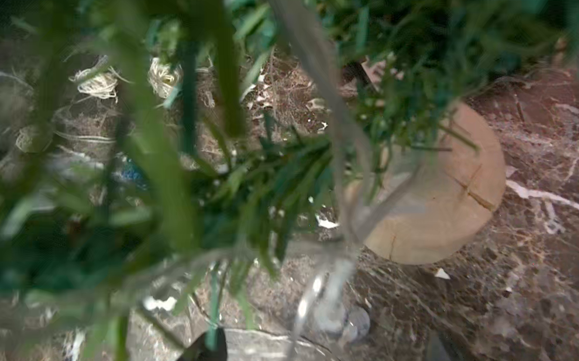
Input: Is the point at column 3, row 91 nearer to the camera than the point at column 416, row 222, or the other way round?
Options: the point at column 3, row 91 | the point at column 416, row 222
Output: the point at column 416, row 222
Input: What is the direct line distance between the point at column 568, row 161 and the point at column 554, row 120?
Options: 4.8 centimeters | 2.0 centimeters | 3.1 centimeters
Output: 3.1 centimeters
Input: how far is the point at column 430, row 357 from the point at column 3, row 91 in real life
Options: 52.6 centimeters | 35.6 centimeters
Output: 52.6 centimeters
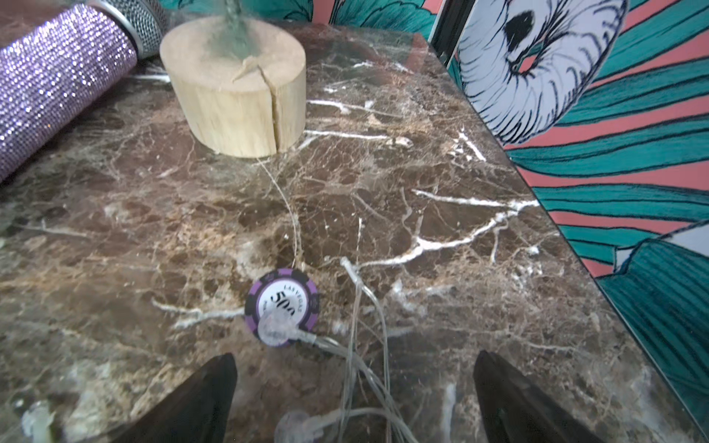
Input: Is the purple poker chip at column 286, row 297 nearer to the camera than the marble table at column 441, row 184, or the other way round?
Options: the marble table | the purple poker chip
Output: the purple poker chip
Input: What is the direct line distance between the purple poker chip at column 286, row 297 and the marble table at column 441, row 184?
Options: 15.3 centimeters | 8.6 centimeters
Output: 15.3 centimeters
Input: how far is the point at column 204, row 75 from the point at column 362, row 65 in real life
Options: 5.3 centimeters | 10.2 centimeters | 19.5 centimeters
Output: 19.5 centimeters
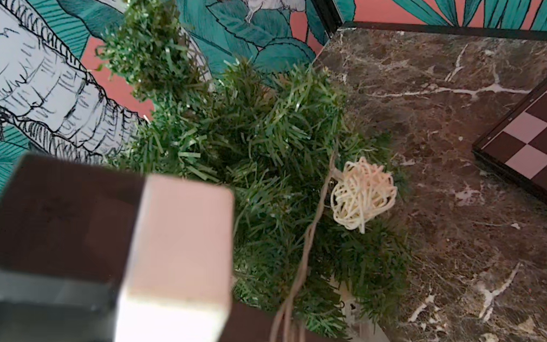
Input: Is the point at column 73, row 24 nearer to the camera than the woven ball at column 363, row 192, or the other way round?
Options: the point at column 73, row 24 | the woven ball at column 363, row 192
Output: the woven ball at column 363, row 192
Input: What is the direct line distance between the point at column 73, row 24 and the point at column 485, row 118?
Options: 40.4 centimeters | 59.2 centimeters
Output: 59.2 centimeters
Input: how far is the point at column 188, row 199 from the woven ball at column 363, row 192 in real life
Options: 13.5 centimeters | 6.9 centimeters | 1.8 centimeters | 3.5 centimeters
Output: 13.5 centimeters
